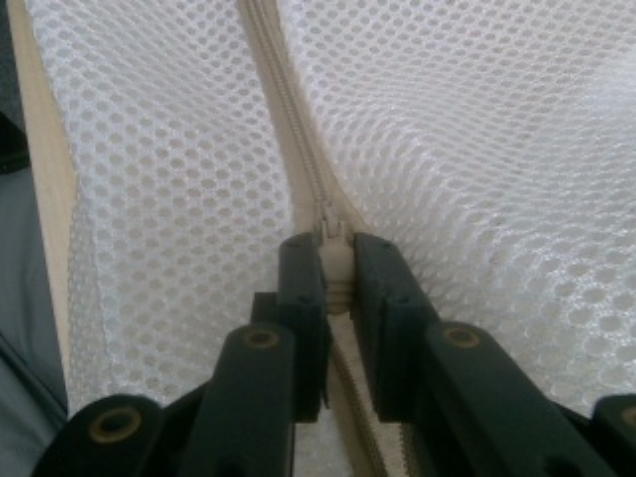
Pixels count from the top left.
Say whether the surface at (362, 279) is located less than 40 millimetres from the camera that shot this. No
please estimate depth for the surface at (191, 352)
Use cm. 8.6 centimetres or so.
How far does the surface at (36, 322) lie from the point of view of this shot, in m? Looks like 0.192 metres.
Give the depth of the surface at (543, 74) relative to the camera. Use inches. About 5.2 inches.
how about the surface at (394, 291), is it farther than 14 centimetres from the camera No
